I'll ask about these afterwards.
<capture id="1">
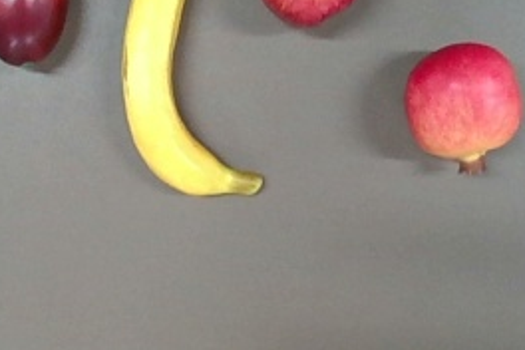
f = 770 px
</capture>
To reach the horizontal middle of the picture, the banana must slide right.
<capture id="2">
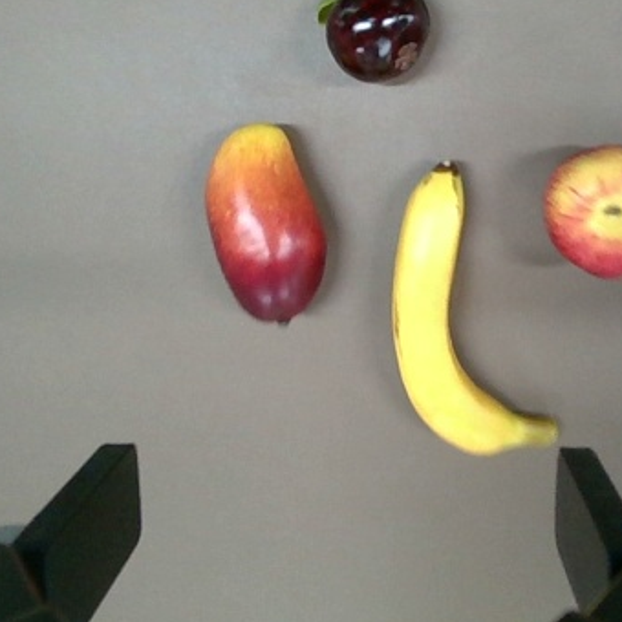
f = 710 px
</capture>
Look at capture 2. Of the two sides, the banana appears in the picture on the right.
